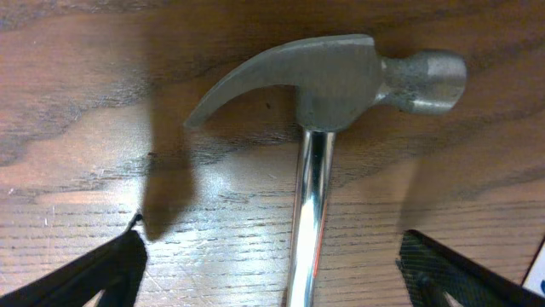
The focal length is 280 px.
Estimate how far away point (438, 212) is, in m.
0.097
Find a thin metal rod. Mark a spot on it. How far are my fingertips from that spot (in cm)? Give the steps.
Where the fingertips would meet: pixel (269, 253), depth ≈ 9.5 cm
Thin metal rod: pixel (318, 141), depth ≈ 8.0 cm
Ahead = object depth − fingertip depth = 8.0 − 9.5 = -1.5 cm
Right of the fingertips ≈ 1.4 cm
Down from the fingertips ≈ -3.8 cm
Total distance = √(ahead² + right² + down²) = √((-1.5)² + 1.4² + (-3.8)²) = 4.3 cm
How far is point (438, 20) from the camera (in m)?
0.073
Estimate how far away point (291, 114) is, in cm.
8.3
